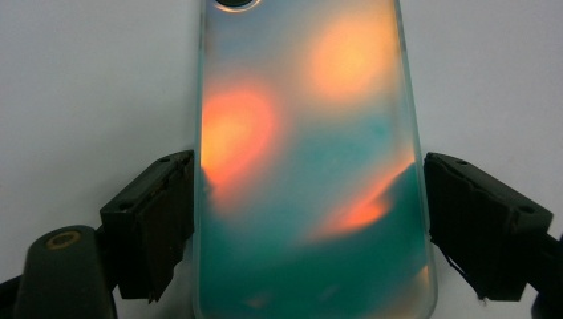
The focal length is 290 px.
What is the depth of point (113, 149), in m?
0.102
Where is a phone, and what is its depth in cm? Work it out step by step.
Location: (311, 246)
Opposite edges: (198, 159), (420, 159)
Size in pixels = 420 − 198 = 222 px
Real size ≈ 6.8 cm
Distance from the camera = focal length × real size / size in pixels = 290 × 6.8 / 222 = 8.9 cm
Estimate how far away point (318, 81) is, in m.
0.094
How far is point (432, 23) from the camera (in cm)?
11.3
